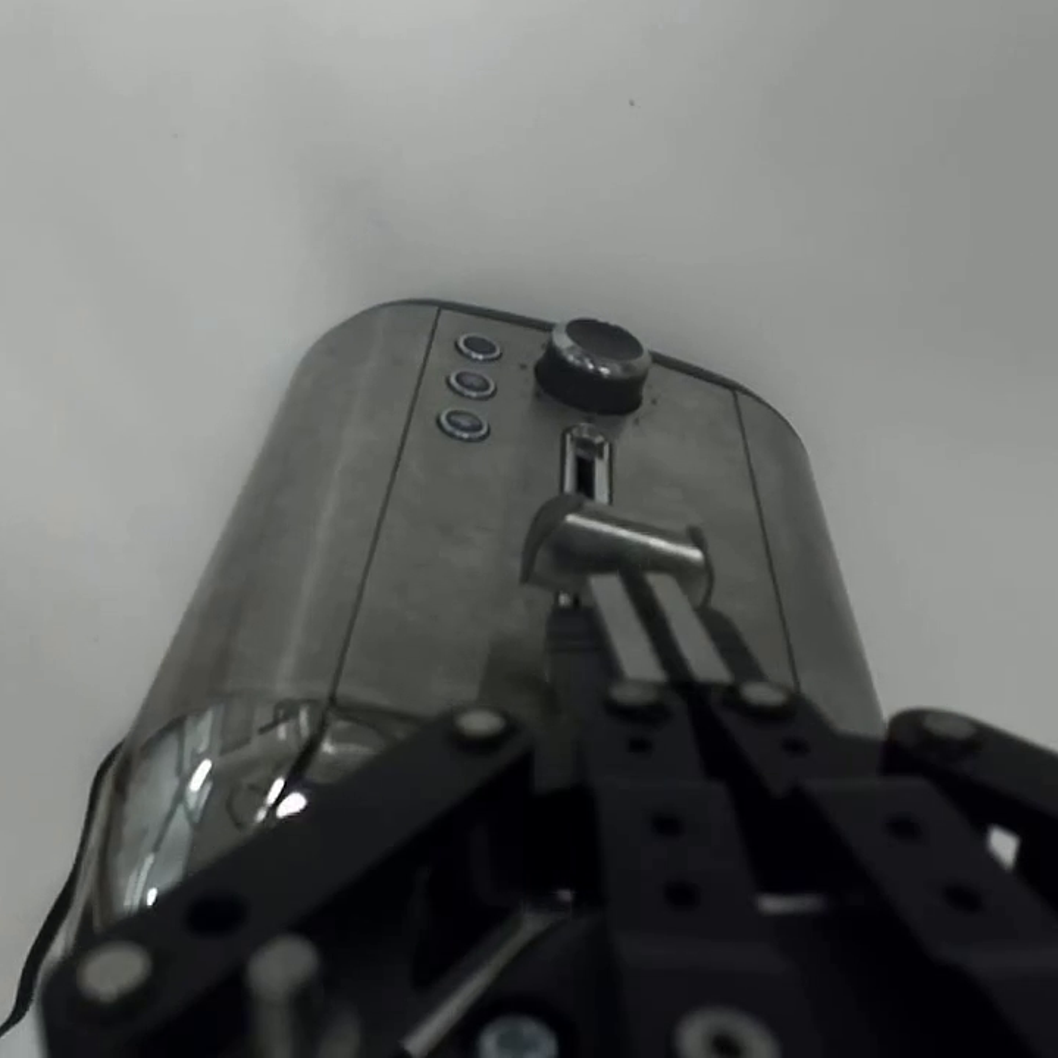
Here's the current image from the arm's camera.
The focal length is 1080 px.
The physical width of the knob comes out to 2.6 cm.
